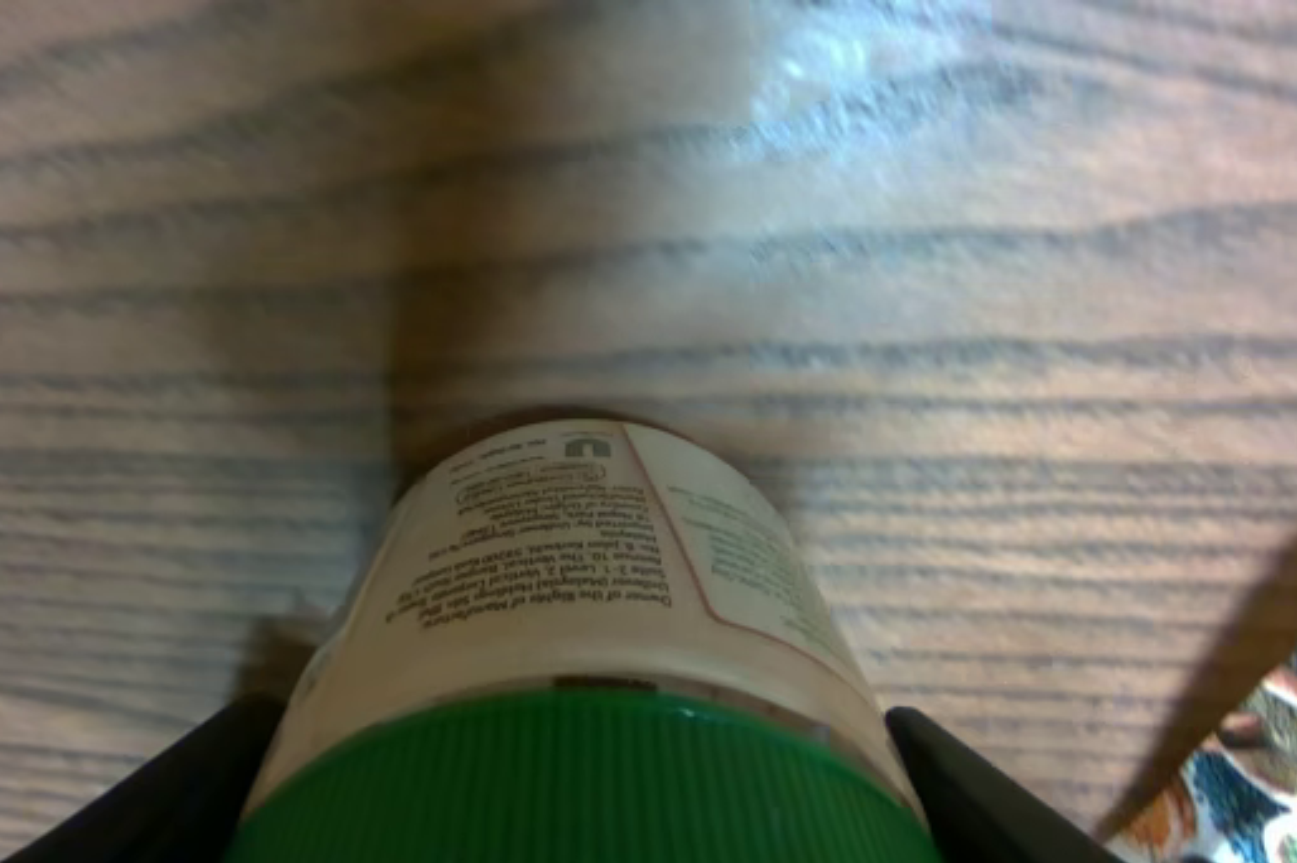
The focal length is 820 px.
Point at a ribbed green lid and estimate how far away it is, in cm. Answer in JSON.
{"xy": [546, 798], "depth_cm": 5.7}
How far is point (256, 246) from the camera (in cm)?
10.9
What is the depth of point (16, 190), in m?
0.106
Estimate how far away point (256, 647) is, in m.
0.133
